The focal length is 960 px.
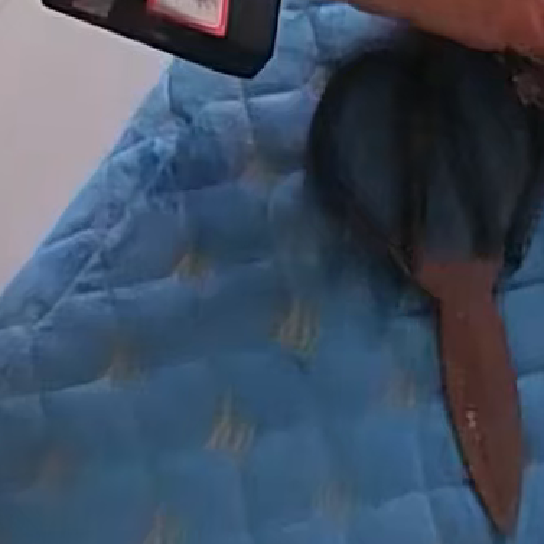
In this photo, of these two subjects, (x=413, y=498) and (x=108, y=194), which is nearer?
(x=413, y=498)

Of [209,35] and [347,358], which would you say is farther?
[347,358]

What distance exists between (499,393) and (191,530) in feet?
0.438

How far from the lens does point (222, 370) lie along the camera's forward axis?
0.396 metres

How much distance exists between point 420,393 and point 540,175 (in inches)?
4.06

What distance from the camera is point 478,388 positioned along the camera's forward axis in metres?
0.380

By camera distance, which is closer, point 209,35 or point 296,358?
point 209,35

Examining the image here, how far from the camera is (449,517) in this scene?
1.228ft

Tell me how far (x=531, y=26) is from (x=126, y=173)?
0.183 metres

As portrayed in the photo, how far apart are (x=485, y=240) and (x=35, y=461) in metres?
0.203

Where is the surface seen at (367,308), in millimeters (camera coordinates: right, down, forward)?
(39, 15, 392)

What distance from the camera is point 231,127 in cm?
41.4

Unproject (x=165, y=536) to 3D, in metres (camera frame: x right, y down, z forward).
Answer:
(-0.041, 0.104, 0.392)

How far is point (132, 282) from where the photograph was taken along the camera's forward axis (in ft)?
1.333

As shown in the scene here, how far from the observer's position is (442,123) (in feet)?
1.304

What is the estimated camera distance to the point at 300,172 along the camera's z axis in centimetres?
40.8

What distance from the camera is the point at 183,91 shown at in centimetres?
42.3

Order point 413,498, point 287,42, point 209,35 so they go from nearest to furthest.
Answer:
point 209,35 < point 413,498 < point 287,42

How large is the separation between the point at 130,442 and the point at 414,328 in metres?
0.122

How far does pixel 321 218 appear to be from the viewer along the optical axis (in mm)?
404

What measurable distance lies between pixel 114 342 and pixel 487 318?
15.2 centimetres

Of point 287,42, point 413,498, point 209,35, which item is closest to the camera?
point 209,35

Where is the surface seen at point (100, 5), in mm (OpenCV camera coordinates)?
(-52, -82, 300)
